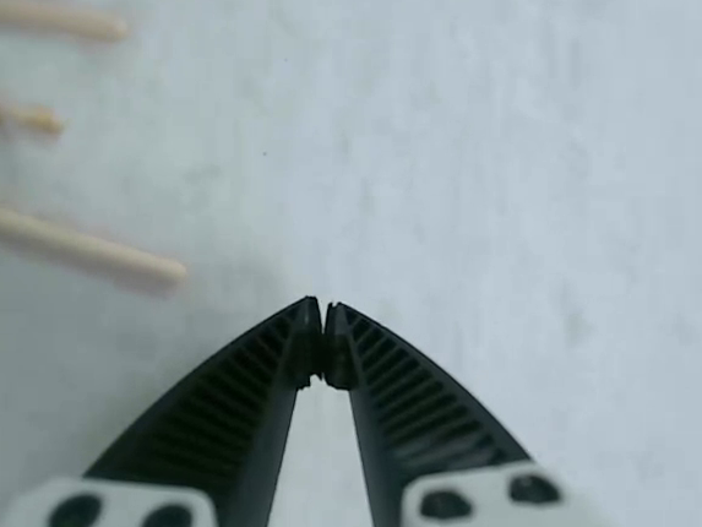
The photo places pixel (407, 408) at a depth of ninety-nine millimetres.
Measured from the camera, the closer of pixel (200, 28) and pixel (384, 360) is pixel (384, 360).
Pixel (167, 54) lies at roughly one hundred seventy-seven millimetres from the camera.
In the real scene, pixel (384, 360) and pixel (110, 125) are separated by one hundred sixteen millimetres, point to point.
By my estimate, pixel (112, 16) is one hundred seventy-four millimetres from the camera.
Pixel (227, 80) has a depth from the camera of one hundred eighty millimetres.
